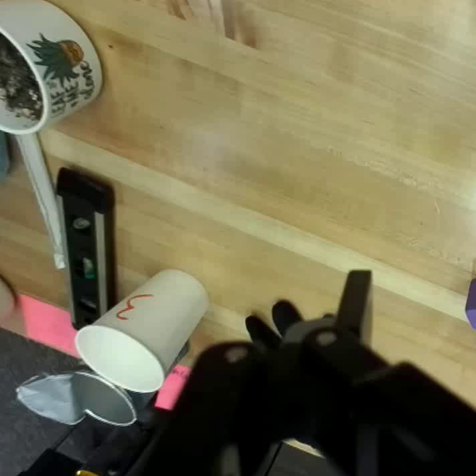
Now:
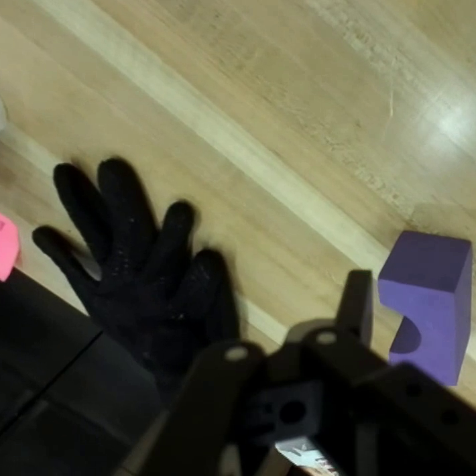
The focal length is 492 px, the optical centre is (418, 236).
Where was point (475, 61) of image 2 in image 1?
[474, 166]
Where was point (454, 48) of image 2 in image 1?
[460, 164]
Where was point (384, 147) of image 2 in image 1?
[441, 231]
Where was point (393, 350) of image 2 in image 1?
out of view
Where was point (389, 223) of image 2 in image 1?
[461, 278]
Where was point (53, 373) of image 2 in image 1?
out of view
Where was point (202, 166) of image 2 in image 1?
[335, 285]
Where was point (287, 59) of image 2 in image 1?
[371, 202]
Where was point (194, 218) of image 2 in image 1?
hidden
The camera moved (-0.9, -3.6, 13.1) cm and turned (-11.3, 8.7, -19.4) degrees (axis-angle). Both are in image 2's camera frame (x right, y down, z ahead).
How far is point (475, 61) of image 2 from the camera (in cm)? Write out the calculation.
Same point in image 1: (474, 166)
Lens distortion: small
With the camera's turn undone = (474, 166) rotated by (11.3, -8.7, 19.4) degrees = (439, 77)
Shift in x = 439 − 475 = -36 px
Pixels from centre = 439 − 418 = 21 px
Depth = (focal length × move right − pixels from centre × move ahead) / shift = (492 × (-0.9) − 21 × 13.1) / (-36) = (-442.8 − 275.1) / (-36) = -717.9 / (-36) = 19.9 cm
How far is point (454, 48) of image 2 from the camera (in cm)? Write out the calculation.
Same point in image 1: (460, 164)
Lens distortion: small
With the camera's turn undone = (460, 164) rotated by (11.3, -8.7, 19.4) degrees = (426, 69)
Shift in x = 426 − 454 = -28 px
Pixels from centre = 426 − 418 = 8 px
Depth = (focal length × move right − pixels from centre × move ahead) / shift = (492 × (-0.9) − 8 × 13.1) / (-28) = (-442.8 − 104.8) / (-28) = -547.6 / (-28) = 19.6 cm
